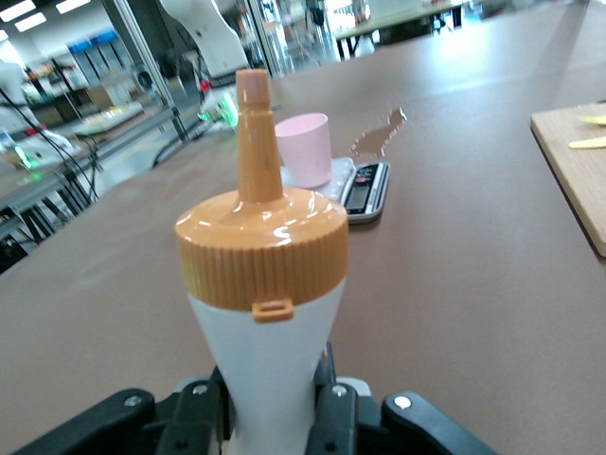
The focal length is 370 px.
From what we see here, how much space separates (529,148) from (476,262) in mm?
259

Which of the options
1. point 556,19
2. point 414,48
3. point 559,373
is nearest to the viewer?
point 559,373

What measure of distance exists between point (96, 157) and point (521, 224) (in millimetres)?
1643

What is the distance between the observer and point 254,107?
0.095 m

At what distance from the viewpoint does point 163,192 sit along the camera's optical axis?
77.6 cm

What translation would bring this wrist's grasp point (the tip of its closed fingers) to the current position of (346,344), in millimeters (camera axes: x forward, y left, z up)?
(155, -46, -41)

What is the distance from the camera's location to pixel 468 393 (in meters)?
0.254

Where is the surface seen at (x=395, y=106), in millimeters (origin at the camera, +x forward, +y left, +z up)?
(833, -205, 279)

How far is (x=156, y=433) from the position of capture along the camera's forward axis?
0.104 m

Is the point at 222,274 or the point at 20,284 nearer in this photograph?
the point at 222,274

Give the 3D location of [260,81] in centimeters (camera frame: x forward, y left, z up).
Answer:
(9.4, 1.1, 3.8)

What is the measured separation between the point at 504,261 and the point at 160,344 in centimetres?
35.7

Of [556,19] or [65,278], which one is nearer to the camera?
[65,278]

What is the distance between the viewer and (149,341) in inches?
15.52

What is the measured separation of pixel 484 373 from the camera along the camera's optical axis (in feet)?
0.862

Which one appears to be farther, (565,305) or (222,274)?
(565,305)

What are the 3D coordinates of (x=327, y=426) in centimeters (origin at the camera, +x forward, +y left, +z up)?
(9.4, -0.6, -5.1)

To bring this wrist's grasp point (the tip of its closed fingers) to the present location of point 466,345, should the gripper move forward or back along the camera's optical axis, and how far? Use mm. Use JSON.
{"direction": "forward", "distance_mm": 122}

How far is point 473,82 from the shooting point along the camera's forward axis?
818mm

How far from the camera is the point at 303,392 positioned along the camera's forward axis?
116 millimetres

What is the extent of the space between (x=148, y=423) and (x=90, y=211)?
82.8cm

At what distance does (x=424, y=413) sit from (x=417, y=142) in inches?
23.20

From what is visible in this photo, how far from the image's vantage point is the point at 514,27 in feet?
3.872

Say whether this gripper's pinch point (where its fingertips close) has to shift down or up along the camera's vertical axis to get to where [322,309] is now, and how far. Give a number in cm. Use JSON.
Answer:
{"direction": "up", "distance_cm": 3.8}

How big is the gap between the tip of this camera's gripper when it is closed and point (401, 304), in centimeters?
20.3

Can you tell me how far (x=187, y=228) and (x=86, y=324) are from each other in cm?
44.6

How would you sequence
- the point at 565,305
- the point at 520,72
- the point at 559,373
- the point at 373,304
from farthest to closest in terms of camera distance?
the point at 520,72, the point at 373,304, the point at 565,305, the point at 559,373
